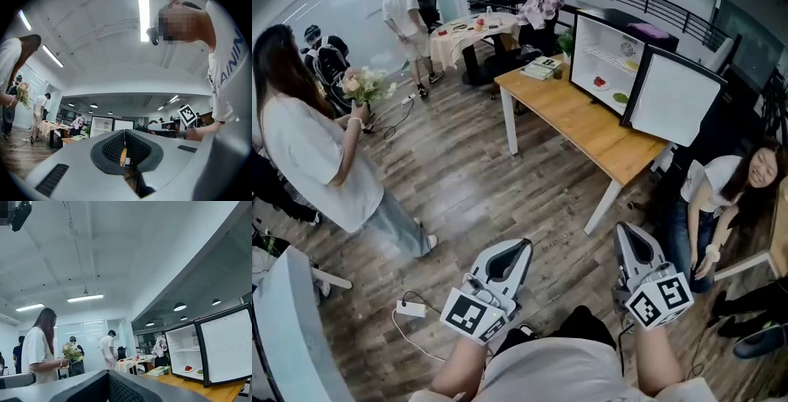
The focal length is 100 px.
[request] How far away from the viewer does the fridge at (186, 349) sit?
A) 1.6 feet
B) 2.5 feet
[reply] B
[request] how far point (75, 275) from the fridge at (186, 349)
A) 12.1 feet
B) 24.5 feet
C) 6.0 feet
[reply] A
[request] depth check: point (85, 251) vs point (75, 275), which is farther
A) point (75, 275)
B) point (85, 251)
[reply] A
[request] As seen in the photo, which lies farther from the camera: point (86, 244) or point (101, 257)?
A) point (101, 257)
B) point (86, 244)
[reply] A
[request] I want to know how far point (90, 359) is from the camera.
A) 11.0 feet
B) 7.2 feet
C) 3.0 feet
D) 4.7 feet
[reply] A
